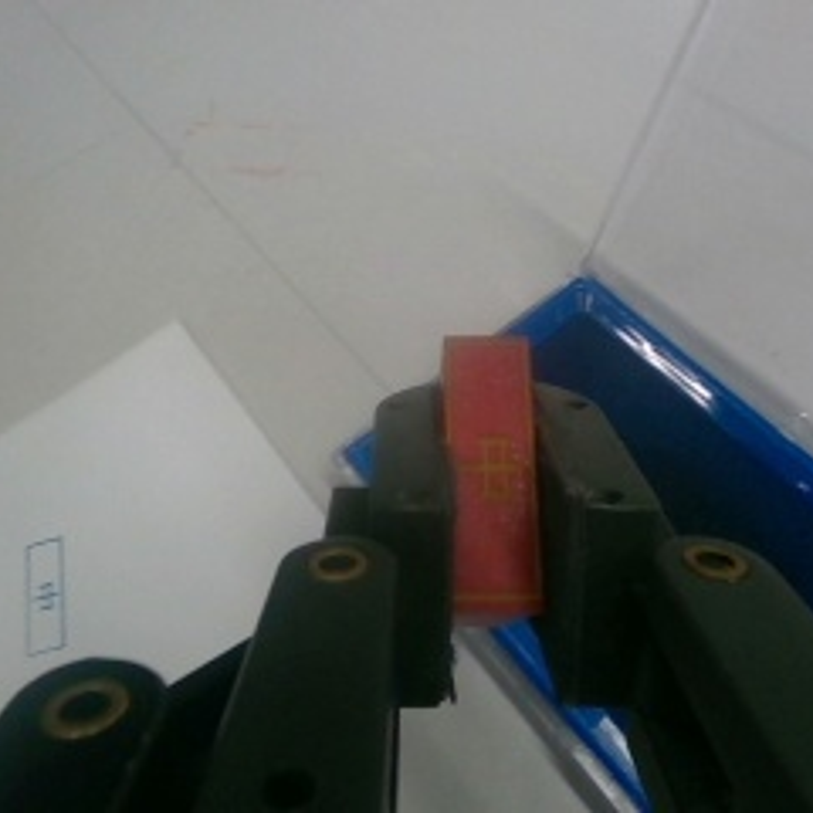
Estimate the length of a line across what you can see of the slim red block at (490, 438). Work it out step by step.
Real span ≈ 3.6 cm
Edges: (484, 338), (502, 618)
Span in the image = √((502 - 484)² + (618 - 338)²) = 281 px
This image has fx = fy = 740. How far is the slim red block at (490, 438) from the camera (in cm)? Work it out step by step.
Depth = focal length × real span / span in the image = 740 × 3.6 / 281 = 9.5 cm
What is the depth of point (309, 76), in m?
0.279
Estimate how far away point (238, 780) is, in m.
0.047
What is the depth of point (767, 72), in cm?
25.1
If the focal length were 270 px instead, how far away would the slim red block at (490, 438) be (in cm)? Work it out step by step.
Depth = focal length × real span / span in the image = 270 × 3.6 / 281 = 3.5 cm
